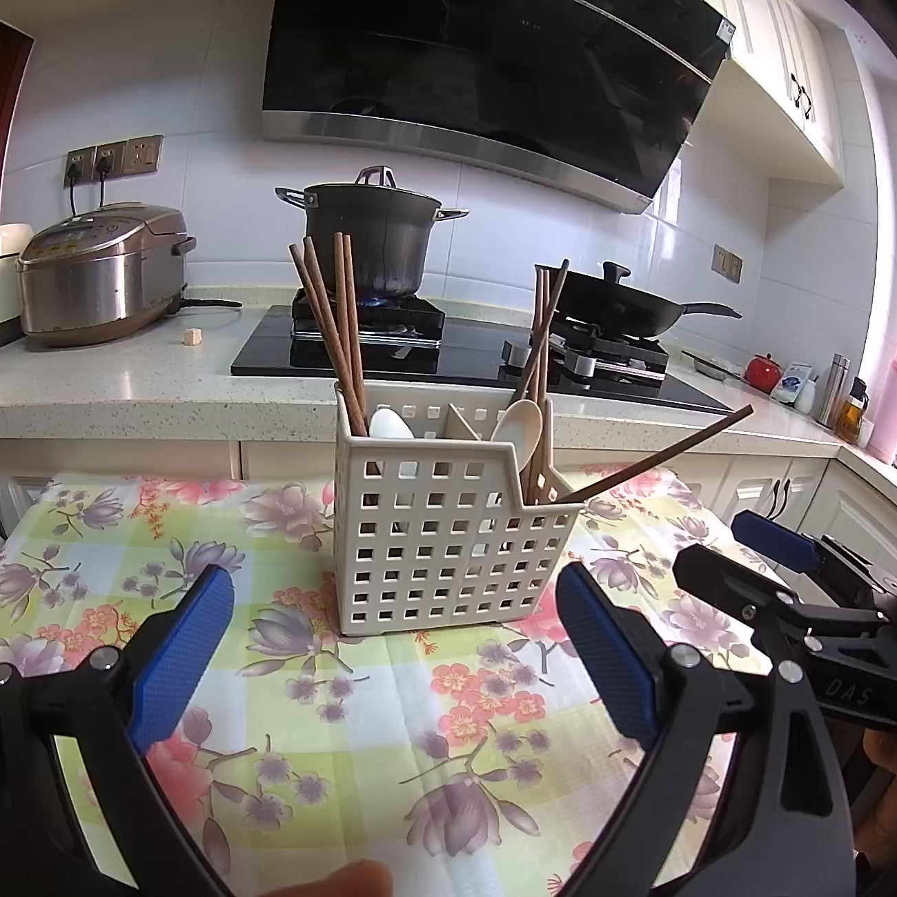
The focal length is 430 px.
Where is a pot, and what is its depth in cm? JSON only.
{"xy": [387, 219], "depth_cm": 51.2}
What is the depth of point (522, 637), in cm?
27.8
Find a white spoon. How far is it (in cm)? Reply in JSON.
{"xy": [521, 425], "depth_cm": 27.1}
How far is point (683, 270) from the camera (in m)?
0.996
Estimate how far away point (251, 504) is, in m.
0.382
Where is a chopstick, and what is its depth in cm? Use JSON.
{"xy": [732, 419], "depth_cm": 17.1}
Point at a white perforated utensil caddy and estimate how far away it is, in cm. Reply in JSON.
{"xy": [440, 540], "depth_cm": 23.3}
